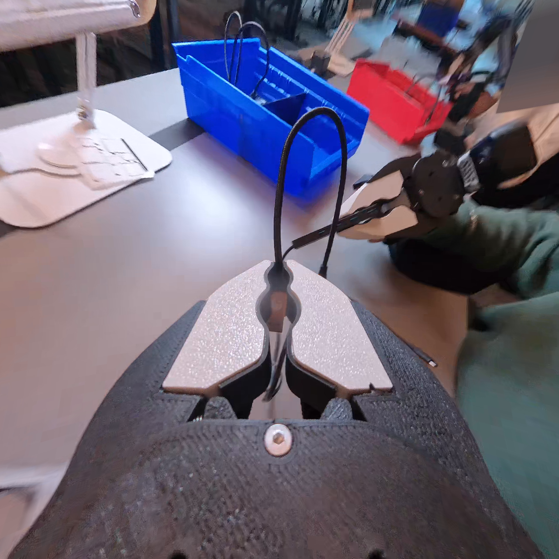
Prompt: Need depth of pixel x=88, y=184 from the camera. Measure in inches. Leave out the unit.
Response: 12.1

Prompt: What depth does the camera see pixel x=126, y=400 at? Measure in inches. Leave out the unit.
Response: 2.4

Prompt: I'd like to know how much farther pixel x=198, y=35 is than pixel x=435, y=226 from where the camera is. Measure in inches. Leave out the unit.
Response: 87.0

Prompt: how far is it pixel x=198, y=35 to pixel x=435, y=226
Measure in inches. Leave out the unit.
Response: 138.4

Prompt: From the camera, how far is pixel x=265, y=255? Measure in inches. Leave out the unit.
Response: 13.2

